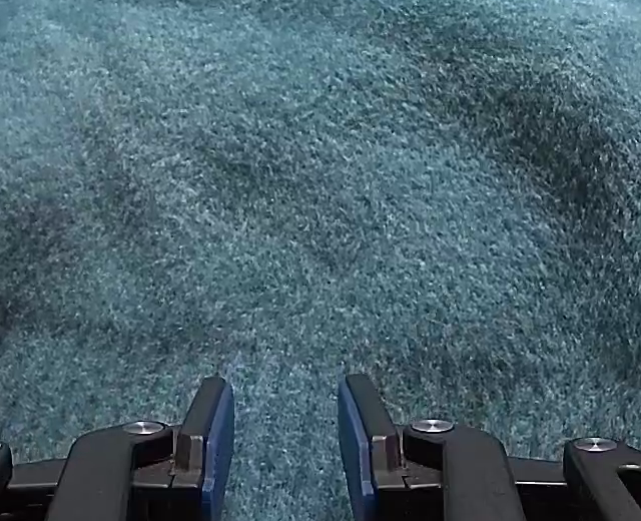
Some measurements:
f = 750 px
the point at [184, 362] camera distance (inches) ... 7.5
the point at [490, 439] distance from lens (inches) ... 3.8
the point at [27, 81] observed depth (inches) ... 9.3
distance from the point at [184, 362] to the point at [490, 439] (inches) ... 4.3
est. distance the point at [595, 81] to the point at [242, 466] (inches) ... 5.8
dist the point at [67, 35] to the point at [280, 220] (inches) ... 4.5
